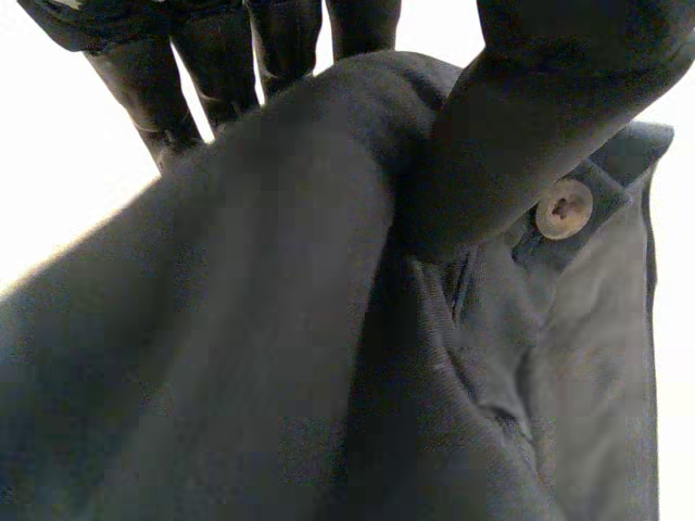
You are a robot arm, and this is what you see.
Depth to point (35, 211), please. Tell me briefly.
Point (35, 211) has a depth from the camera of 18.4 inches.
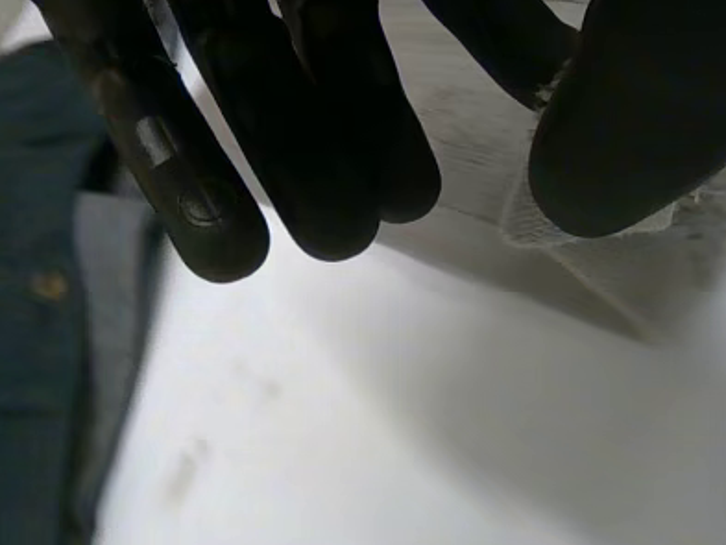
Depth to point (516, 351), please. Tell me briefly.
Point (516, 351) has a depth from the camera of 8.8 inches.
